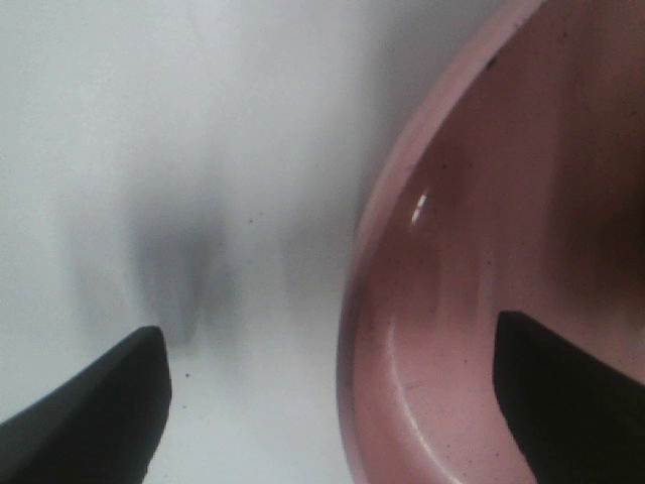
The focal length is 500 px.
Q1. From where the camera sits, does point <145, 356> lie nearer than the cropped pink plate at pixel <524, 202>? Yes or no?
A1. yes

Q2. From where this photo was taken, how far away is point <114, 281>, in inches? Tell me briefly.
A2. In camera coordinates, point <114, 281> has a depth of 4.8 in.

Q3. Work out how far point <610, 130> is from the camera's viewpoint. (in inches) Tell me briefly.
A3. From the lens, point <610, 130> is about 4.9 in away.

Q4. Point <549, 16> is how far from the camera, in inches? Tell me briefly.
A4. Point <549, 16> has a depth from the camera of 4.5 in.

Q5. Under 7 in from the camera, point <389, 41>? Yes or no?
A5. yes

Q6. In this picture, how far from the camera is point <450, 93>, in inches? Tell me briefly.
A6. Point <450, 93> lies at roughly 4.6 in from the camera.

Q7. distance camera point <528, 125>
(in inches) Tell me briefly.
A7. In camera coordinates, point <528, 125> has a depth of 4.8 in.

